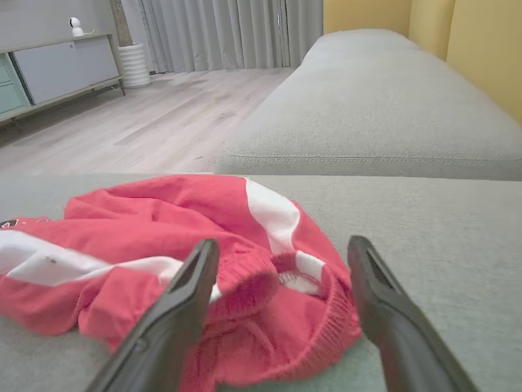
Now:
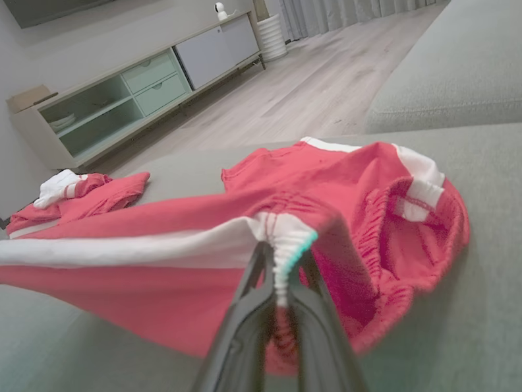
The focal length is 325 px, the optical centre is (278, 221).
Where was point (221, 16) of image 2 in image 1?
[76, 32]
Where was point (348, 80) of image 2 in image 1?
[211, 120]
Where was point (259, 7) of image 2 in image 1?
[122, 33]
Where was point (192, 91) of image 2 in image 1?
[31, 105]
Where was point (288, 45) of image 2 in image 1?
[152, 76]
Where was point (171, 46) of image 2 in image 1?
[7, 52]
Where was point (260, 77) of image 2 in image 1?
[118, 102]
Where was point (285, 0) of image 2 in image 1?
[151, 32]
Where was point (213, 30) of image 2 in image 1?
[65, 44]
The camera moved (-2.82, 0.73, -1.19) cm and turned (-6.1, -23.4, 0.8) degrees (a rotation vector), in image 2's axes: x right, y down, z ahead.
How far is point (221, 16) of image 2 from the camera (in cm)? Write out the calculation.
Same point in image 1: (76, 32)
Lens distortion: small
Corrected for the turn = (76, 32) rotated by (6.1, 23.4, -0.8) degrees = (220, 17)
Shift in x = 220 - 221 = -1 px, too small to triangulate
Depth by eye ~ 268.9 cm
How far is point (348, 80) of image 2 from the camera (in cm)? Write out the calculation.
Same point in image 1: (211, 120)
Lens distortion: small
Corrected for the turn = (211, 120) rotated by (6.1, 23.4, -0.8) degrees = (344, 80)
Shift in x = 344 - 348 = -4 px, too small to triangulate
Depth by eye ~ 189.1 cm
